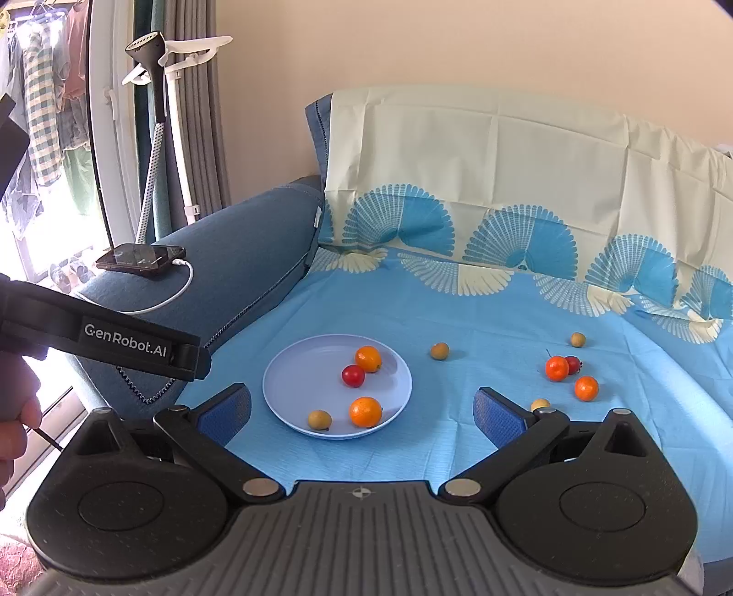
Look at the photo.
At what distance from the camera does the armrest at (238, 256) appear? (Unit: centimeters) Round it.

~54 centimeters

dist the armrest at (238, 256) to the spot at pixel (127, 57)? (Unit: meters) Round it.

~0.91 meters

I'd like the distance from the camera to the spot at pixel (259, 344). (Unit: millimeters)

~513 millimeters

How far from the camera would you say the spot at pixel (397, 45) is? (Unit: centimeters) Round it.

~69 centimeters

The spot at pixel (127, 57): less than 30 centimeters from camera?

No

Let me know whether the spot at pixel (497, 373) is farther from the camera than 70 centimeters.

No

